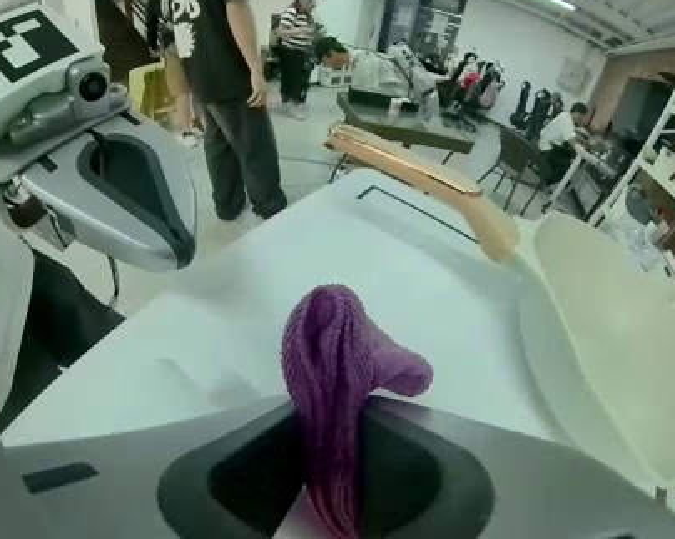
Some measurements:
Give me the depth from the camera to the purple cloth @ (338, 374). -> 0.087 meters
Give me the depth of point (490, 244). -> 0.196 meters
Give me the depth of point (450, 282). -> 0.274 meters
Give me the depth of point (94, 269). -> 1.080 meters
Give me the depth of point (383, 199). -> 0.366 meters
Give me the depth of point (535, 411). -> 0.183 meters
